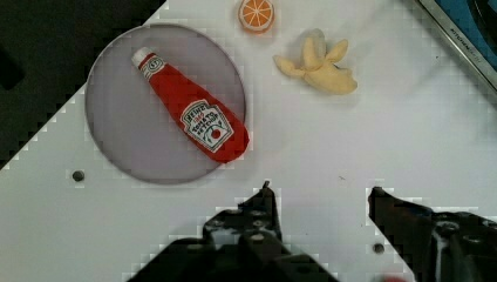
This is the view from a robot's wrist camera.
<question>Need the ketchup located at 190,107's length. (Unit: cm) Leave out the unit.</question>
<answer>22.2</answer>
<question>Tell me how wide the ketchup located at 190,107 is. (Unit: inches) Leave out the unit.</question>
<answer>2.3</answer>
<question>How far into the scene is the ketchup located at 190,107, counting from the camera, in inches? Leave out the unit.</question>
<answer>19.7</answer>
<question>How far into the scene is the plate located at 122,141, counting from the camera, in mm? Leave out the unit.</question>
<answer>554</answer>
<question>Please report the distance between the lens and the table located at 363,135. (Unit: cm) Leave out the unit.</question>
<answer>58.2</answer>
